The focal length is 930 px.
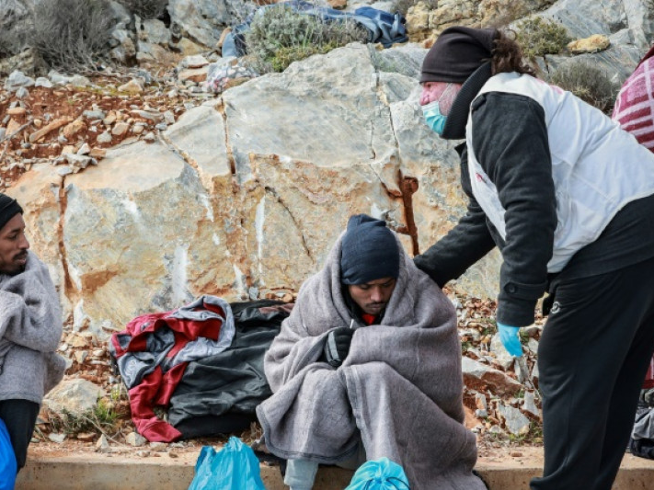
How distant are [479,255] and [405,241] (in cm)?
202

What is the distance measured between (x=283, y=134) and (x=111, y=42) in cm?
263

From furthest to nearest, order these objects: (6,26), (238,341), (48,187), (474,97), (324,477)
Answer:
(6,26) → (48,187) → (238,341) → (324,477) → (474,97)

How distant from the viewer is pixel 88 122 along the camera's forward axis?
19.3 feet

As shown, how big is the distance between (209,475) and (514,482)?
1.33 meters

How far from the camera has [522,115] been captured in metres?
2.66

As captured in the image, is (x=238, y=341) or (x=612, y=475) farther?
(x=238, y=341)

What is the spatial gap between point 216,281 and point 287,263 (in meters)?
0.42

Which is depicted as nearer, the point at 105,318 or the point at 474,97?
the point at 474,97

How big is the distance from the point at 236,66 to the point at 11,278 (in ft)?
11.8

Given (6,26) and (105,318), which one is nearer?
(105,318)

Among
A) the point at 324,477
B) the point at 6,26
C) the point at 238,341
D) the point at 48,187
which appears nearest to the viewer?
the point at 324,477

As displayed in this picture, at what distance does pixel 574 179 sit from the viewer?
277cm

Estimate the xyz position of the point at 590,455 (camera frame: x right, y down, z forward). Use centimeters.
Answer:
(84, 67, 297)

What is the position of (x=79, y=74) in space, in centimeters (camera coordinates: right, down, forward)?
(-185, -127, 693)

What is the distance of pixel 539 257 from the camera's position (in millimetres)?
2655

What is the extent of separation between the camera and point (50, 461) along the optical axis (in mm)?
3810

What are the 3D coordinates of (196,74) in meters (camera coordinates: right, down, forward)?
(-0.99, -1.30, 7.06)

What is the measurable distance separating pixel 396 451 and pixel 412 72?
4133mm

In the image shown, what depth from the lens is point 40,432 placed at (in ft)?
13.6

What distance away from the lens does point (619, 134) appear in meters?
2.85

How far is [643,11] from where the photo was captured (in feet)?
28.5

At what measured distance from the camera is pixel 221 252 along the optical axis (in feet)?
17.4
